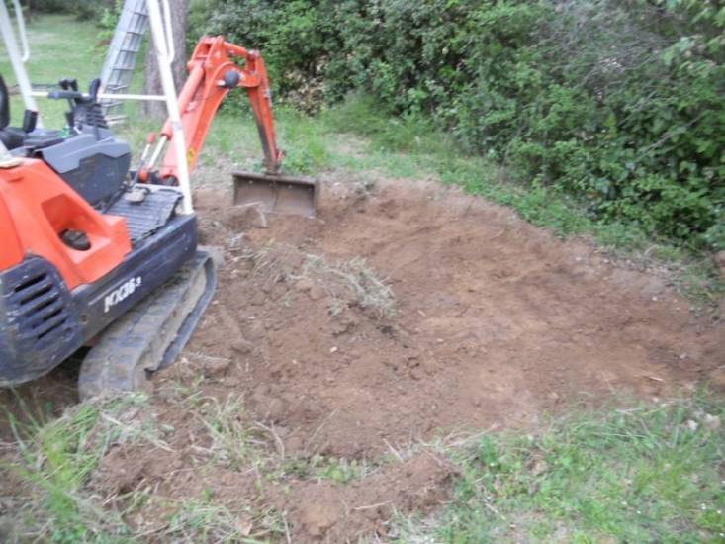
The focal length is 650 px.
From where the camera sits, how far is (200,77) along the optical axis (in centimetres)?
467

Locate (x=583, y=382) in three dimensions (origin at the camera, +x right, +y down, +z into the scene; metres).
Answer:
(1.32, 0.66, 3.93)

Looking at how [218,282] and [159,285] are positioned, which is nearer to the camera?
[159,285]

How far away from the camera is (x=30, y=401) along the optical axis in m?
3.45

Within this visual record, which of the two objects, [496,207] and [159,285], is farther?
[496,207]

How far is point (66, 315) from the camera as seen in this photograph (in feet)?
9.57

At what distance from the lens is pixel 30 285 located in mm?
2701

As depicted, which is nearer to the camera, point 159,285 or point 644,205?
point 159,285

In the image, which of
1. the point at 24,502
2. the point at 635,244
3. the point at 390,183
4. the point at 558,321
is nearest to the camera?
the point at 24,502

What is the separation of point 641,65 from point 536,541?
4444 millimetres

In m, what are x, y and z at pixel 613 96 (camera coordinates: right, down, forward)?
(2.26, -1.58, 5.88)

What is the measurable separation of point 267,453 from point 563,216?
144 inches

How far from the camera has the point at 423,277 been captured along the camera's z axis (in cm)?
512

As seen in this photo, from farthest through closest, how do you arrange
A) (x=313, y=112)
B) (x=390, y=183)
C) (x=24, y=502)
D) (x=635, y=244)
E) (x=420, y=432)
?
(x=313, y=112)
(x=390, y=183)
(x=635, y=244)
(x=420, y=432)
(x=24, y=502)

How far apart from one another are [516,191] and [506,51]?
1.64 meters

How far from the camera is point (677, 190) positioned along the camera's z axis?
5395 millimetres

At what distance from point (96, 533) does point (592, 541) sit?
2.06 m

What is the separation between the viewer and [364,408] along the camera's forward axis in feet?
11.8

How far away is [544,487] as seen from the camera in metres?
3.02

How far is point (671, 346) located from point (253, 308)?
2.80 meters

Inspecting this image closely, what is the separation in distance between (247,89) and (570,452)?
3.71 metres

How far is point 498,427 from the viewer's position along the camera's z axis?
3484 mm

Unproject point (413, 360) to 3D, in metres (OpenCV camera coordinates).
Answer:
(0.32, 0.55, 4.07)
